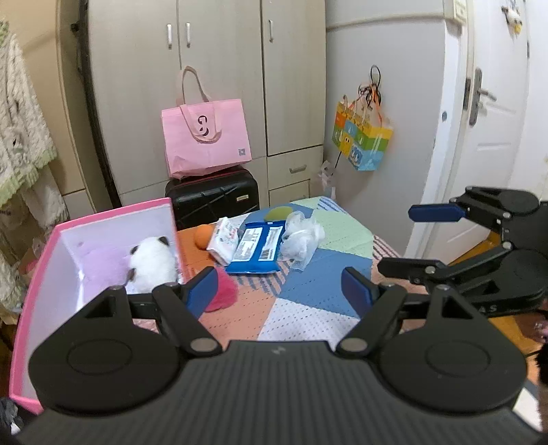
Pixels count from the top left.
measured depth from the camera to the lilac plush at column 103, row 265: 32.2 cm
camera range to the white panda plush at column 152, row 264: 31.3 cm
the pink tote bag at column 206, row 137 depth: 91.1 cm
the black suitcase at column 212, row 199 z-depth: 92.6 cm
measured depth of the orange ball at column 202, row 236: 41.7 cm
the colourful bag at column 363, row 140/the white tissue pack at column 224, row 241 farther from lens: the colourful bag
